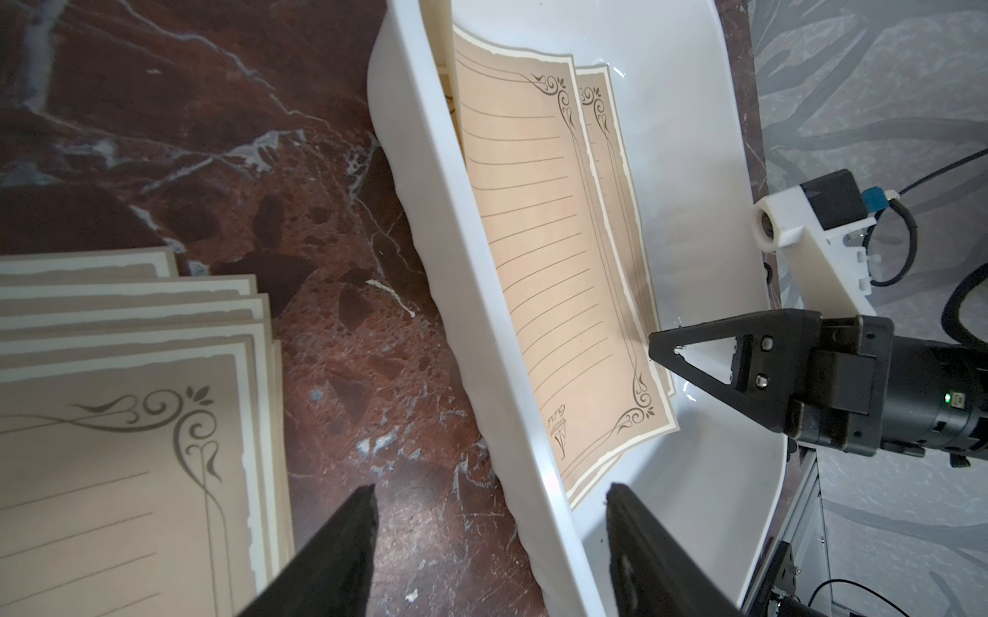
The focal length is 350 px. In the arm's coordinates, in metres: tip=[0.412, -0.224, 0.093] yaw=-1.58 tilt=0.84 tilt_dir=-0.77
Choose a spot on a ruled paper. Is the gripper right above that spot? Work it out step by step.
Ruled paper: pixel (602, 399)
Where the gripper would land: (387, 440)
Offset right in the image ≈ 0.153 m
Offset up in the image ≈ 0.003 m
Image right, in the arm's axes = (cos(yaw), sin(yaw)) = (cos(-1.58), sin(-1.58)) = (-0.009, -1.000)
Image up, in the arm's axes = (-sin(yaw), cos(yaw)) = (1.000, -0.009)
Move = offset right * image right + offset up * image up = 0.153 * (-0.009, -1.000) + 0.003 * (1.000, -0.009) = (0.002, -0.153) m
Goal = tip + move = (0.412, -0.224) + (0.002, -0.153) = (0.414, -0.377) m
Length of the move = sqrt(0.002^2 + (-0.153)^2) = 0.153 m
Lined up (within 0.02 m)? 0.153 >= 0.02, so no
